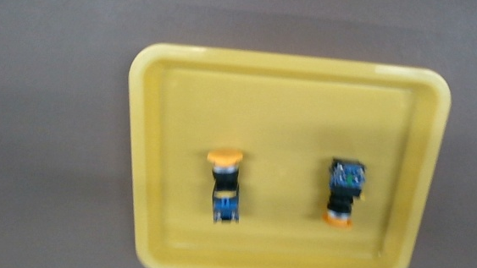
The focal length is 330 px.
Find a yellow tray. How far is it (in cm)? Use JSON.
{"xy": [294, 112], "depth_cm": 36.7}
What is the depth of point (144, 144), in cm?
34.8
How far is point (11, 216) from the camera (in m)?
0.390
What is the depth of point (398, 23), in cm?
34.1
